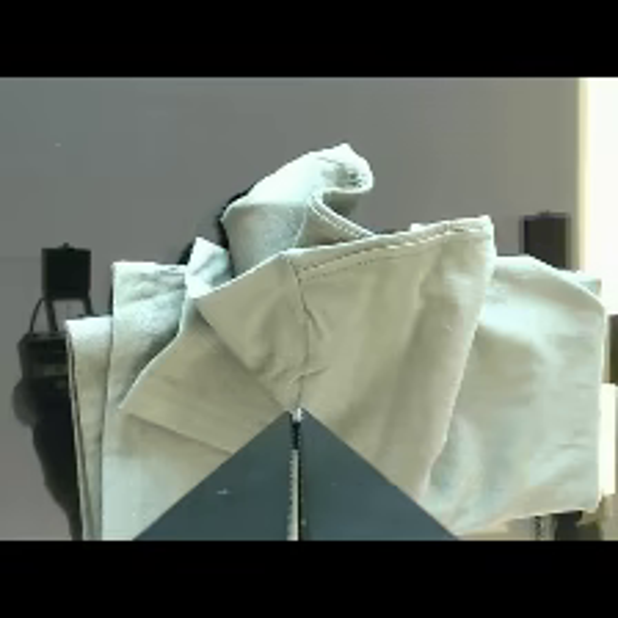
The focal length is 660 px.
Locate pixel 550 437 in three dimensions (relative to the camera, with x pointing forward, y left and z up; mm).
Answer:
(373, -147, -66)

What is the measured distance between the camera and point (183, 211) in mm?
352

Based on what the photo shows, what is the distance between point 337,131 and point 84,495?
0.785ft

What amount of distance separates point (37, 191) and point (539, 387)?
287 mm

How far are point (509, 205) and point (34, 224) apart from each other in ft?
0.908

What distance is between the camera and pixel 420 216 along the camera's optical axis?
0.394 m

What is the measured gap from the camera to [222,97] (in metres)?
0.355

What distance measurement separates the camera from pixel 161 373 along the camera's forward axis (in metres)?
0.329

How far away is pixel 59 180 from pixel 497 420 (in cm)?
26.6

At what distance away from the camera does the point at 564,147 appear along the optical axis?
16.59 inches

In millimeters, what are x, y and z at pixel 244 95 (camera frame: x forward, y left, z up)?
(359, 24, 122)

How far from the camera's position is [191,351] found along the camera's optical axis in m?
0.328

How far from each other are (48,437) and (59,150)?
0.145 metres

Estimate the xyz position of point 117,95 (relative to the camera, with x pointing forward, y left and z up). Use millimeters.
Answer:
(339, 88, 116)

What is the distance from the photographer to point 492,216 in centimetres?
40.8

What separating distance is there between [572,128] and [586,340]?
5.61 inches

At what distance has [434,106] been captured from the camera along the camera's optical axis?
393 mm

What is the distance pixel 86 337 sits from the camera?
0.328 meters
